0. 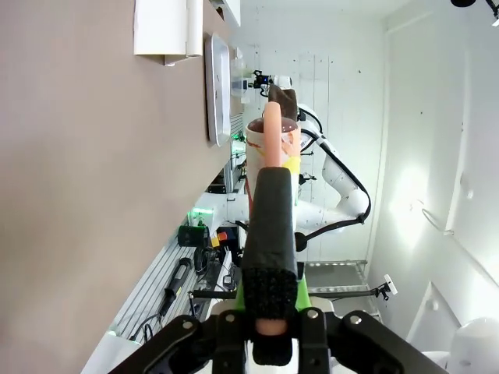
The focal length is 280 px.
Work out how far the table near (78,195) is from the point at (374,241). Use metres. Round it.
4.4m

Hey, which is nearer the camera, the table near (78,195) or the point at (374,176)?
The table near (78,195)

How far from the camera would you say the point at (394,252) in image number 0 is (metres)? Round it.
3.3m

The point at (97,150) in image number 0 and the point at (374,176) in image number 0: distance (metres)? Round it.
4.1m

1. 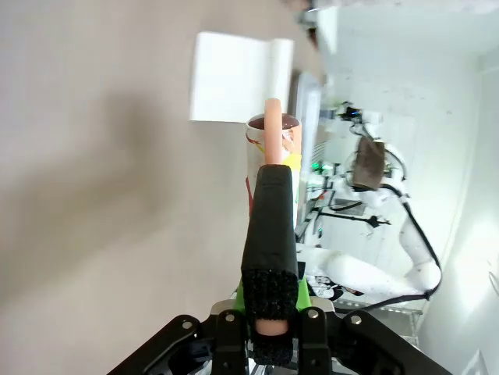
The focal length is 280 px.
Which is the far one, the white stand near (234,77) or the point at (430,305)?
The point at (430,305)

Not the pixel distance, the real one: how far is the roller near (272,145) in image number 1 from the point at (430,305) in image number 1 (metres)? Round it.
4.4m

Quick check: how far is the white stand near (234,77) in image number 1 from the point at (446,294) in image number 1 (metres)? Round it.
3.9m

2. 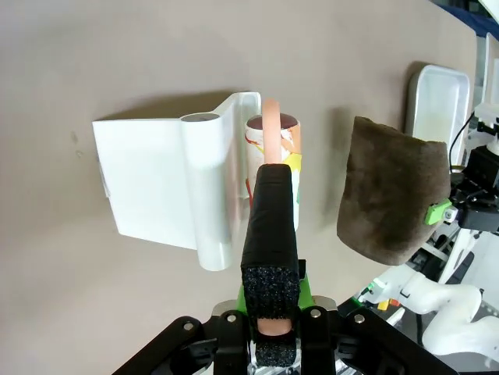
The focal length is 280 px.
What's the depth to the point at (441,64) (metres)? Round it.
0.4m

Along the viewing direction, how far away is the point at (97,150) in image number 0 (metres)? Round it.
0.3m

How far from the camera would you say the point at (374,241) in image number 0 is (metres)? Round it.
4.0m

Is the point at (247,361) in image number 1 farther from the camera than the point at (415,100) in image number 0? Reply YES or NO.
NO

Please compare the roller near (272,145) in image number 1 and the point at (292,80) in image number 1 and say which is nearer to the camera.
The roller near (272,145) in image number 1

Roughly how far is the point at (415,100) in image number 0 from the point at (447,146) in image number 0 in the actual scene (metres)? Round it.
0.8m

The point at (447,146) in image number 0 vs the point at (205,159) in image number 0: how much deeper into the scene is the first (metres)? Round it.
1.3m

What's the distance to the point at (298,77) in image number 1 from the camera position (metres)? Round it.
0.7m

